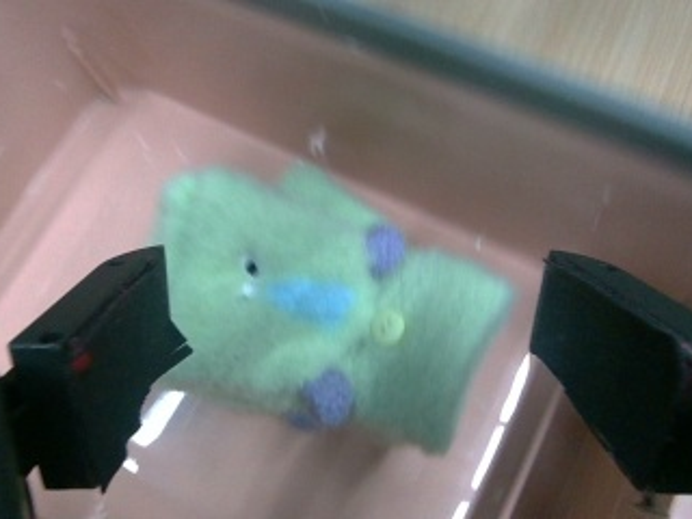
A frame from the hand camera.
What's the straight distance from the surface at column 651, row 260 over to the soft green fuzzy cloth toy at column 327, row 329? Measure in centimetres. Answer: 9.7
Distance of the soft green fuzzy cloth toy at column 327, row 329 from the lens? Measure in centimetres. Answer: 13.9
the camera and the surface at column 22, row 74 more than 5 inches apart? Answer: Yes.
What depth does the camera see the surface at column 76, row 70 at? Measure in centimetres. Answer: 19.7
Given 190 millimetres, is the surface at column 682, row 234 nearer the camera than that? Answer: Yes.
